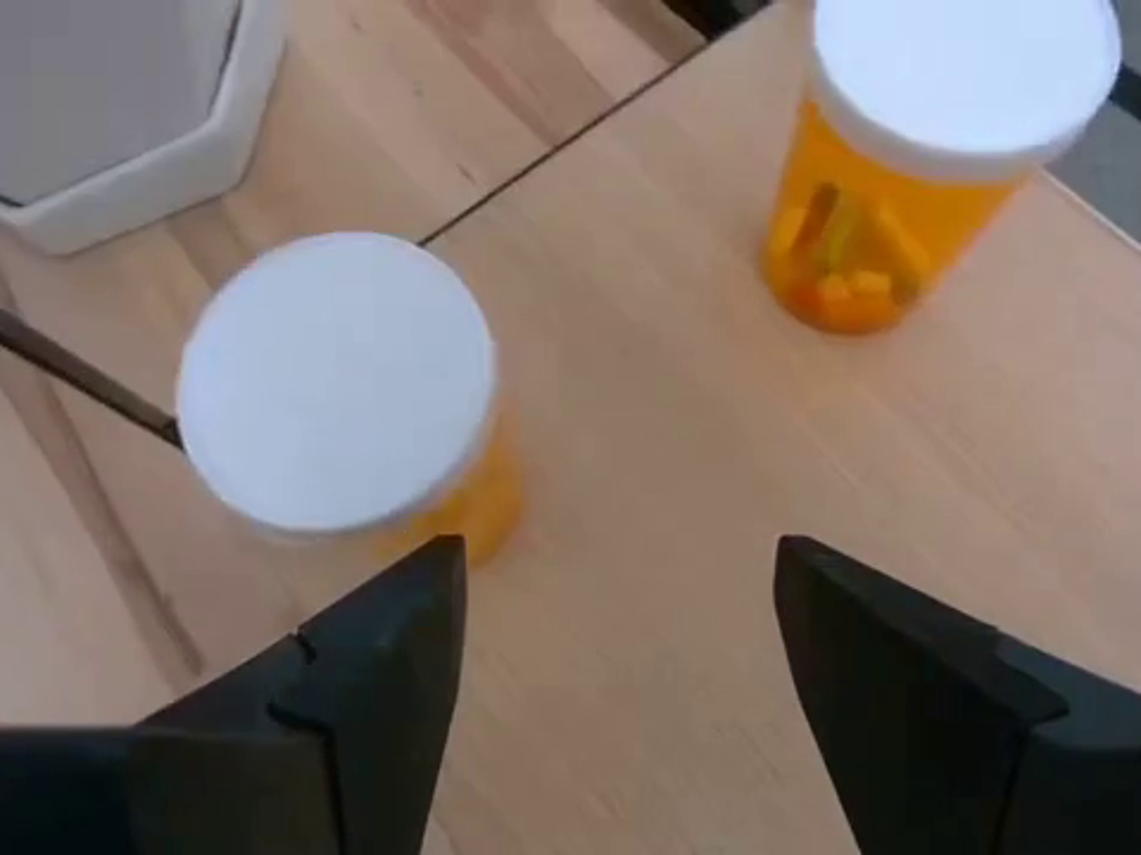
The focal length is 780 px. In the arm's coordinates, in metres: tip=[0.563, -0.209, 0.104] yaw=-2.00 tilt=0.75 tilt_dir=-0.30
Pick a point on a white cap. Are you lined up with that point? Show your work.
White cap: at (338, 355)
Spot straight below the gripper: (638, 619)
Gap right in the image ≈ -0.038 m
Gap up in the image ≈ 0.026 m
Image right, in the arm's axes = (cos(yaw), sin(yaw)) = (cos(-2.00), sin(-2.00)) = (-0.416, -0.909)
Image up, in the arm's axes = (-sin(yaw), cos(yaw)) = (0.909, -0.416)
Move = gap right × image right + gap up × image up = -0.038 × (-0.416, -0.909) + 0.026 × (0.909, -0.416) = (0.039, 0.024) m
New position = tip + move = (0.563, -0.209) + (0.039, 0.024) = (0.602, -0.185) m
Distance to move = √(0.039² + 0.024²) = 0.046 m
Lined up (within 0.02 m)? 0.046 ≥ 0.02, so no
